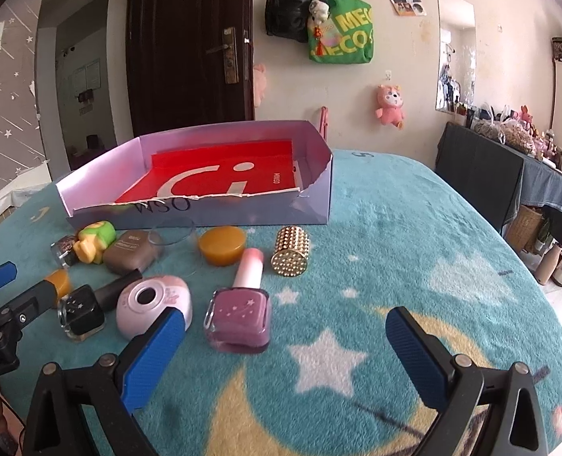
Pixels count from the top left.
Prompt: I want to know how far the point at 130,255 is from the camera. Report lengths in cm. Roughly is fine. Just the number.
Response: 17

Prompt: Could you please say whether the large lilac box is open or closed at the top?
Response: Open at the top.

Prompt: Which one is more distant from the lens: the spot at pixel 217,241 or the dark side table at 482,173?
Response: dark side table at 482,173

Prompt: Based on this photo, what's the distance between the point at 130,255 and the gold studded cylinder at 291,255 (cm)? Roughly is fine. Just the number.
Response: 13

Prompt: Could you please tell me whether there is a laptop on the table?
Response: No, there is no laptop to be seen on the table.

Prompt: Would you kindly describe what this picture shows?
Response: Small cosmetic-looking bottles and round containers sit beside a large box on a star-patterned cloth, with robot gripper fingers in the foreground and a room with a door behind.

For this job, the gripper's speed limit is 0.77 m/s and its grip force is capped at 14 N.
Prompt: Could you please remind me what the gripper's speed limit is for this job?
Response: The gripper's speed limit is 0.77 m/s.

